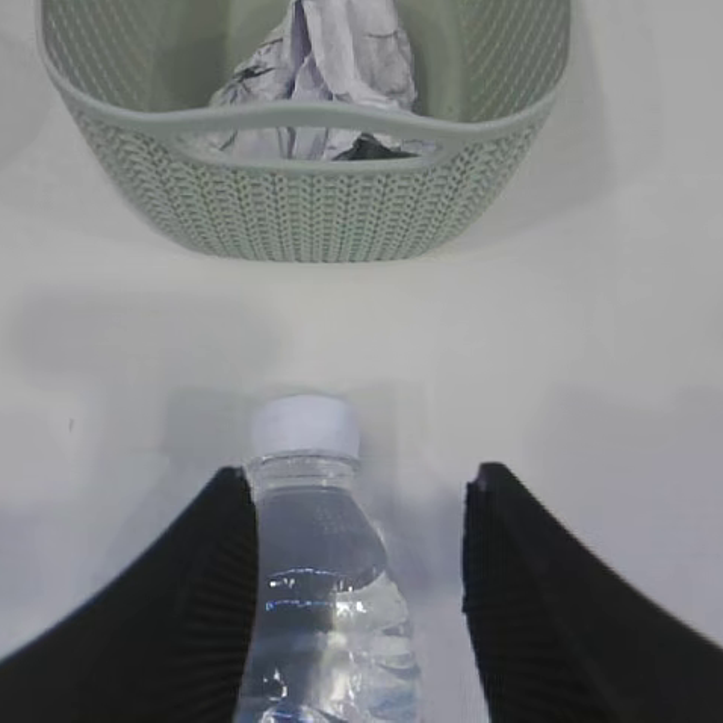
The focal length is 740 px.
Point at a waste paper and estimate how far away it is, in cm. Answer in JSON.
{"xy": [333, 59], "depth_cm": 24.9}
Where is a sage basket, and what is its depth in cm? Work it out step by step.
Position in the image: (309, 209)
Edges: (80, 130), (539, 130)
Span in the image = 539 - 80 = 459 px
Actual span: about 12.6 cm
Depth = focal length * actual span / span in the image = 740 * 12.6 / 459 = 20.3 cm
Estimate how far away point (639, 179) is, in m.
0.302
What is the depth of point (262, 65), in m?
0.279
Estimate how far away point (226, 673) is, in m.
0.097
